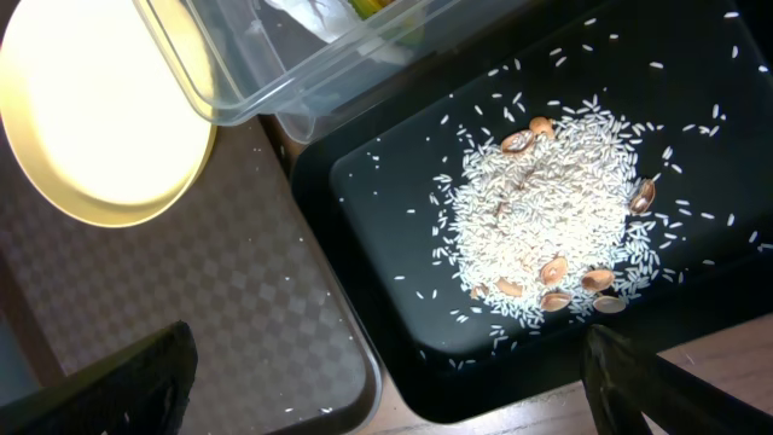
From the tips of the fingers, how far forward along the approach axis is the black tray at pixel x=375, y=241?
0.165 meters
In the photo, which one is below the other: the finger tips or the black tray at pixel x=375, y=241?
the finger tips
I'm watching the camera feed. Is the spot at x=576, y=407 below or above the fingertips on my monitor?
below
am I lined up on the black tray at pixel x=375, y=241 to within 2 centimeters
no
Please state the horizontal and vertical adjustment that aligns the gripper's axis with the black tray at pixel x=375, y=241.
left: 0.006 meters, then down: 0.056 meters
